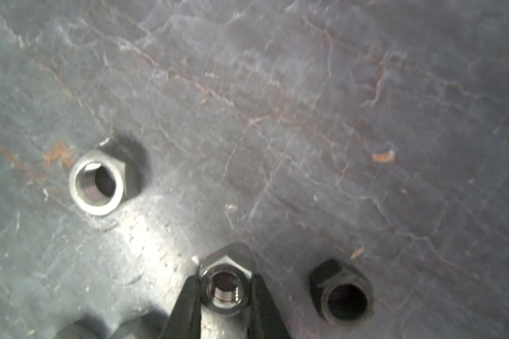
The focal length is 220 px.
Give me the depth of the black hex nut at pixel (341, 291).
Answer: 9.1 cm
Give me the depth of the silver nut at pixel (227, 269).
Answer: 9.0 cm
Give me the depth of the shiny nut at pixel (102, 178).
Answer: 10.0 cm
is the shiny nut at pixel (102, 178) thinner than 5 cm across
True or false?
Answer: true
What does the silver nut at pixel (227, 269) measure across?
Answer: 2.1 cm
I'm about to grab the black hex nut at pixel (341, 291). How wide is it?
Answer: 2.2 cm
